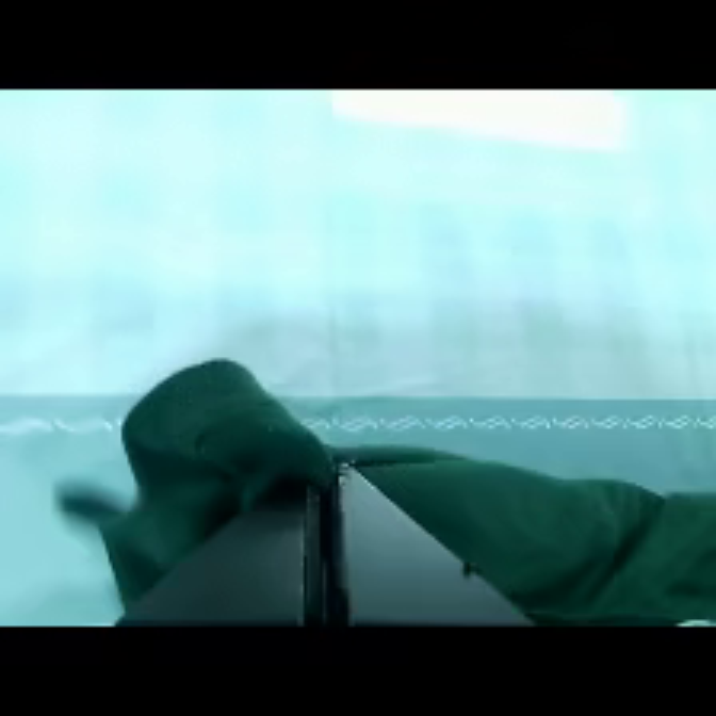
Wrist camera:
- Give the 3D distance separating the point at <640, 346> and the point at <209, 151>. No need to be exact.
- 37 centimetres
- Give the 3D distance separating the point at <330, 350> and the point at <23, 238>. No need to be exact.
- 21 centimetres
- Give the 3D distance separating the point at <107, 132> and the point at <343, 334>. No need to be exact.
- 21 centimetres
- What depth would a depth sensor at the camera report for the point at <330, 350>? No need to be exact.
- 52 centimetres
